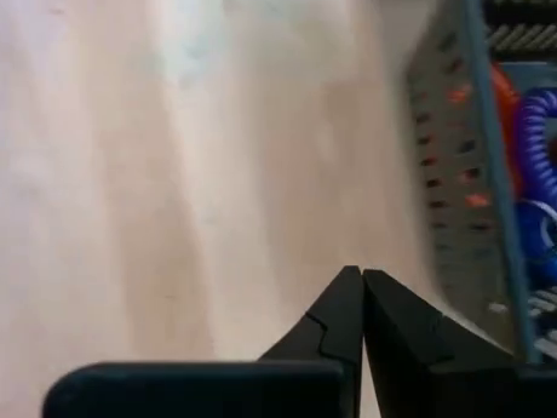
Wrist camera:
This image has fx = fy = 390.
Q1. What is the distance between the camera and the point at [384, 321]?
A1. 7.6 centimeters.

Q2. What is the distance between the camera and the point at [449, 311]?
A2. 29.0 centimeters.

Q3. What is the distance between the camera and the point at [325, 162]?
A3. 28.2 centimeters.

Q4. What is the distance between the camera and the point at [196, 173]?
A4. 26.5 centimeters.

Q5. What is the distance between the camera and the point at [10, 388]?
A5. 23.9 centimeters.

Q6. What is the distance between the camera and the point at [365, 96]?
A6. 29.1 centimeters.

